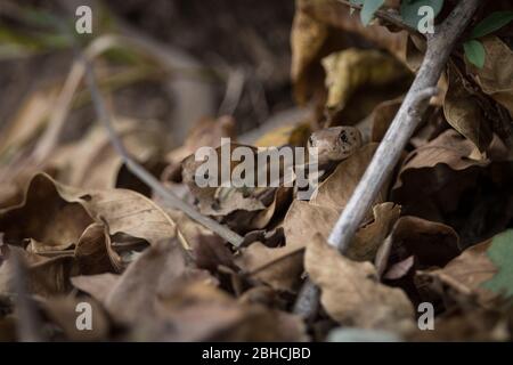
Question: Is the spot at pixel 469,138 more than 100cm from where the picture was taken?
Answer: no

Question: Is the separation between the bare stick near 143,170 and the camera under 20cm?
Answer: no

Question: Q: distance between the bare stick near 143,170 and the spot at pixel 345,183? Use centimeters.
Answer: around 11.5cm

Question: Check which of the spot at pixel 345,183 and the spot at pixel 315,83 is farther from the camera.
Answer: the spot at pixel 315,83

Question: What's the depth of the spot at pixel 293,188 in this frame? Use centimeters.
Answer: around 46.2cm

Question: Roughly how far is the spot at pixel 315,83 from the spot at pixel 469,138 in the actual scene? Use centimeters.
Answer: around 16.3cm

